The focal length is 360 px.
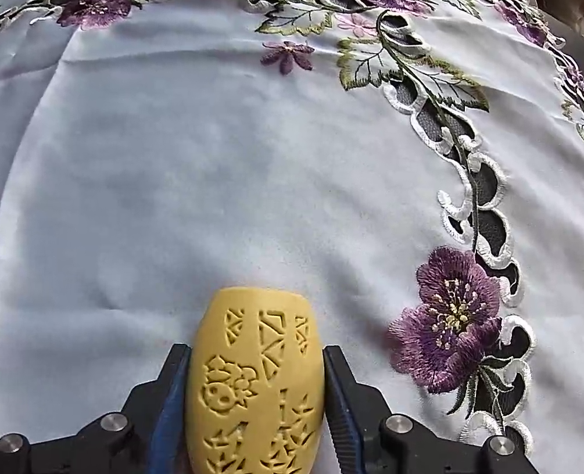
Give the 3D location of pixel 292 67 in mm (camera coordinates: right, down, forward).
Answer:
(2, -88, 171)

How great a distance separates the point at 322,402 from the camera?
0.098m

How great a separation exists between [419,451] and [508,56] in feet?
0.885

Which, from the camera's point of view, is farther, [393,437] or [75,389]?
[75,389]

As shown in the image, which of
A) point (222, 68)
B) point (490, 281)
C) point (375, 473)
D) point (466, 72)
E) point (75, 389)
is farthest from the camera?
point (466, 72)

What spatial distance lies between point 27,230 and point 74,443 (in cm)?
10.3

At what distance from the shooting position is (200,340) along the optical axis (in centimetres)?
10.1

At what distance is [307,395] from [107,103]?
0.156m

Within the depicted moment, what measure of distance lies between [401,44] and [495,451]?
212 mm

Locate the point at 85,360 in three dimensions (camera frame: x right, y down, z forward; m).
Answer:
(-0.073, 0.044, 0.107)

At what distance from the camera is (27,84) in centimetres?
15.0

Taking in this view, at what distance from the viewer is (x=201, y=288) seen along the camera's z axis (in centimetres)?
12.4

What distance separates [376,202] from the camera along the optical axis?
5.77 inches

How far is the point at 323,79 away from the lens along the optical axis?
170mm

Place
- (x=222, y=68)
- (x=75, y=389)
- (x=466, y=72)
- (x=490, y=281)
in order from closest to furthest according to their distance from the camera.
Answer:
1. (x=75, y=389)
2. (x=490, y=281)
3. (x=222, y=68)
4. (x=466, y=72)

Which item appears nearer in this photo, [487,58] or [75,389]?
[75,389]

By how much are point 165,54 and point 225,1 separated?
6.2 cm

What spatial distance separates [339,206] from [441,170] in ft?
0.188

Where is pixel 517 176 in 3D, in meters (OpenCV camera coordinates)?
(0.123, -0.034, 0.164)

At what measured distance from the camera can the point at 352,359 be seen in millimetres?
120

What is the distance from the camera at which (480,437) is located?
0.369 feet

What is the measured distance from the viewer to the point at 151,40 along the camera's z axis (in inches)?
6.67

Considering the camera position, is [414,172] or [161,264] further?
[414,172]
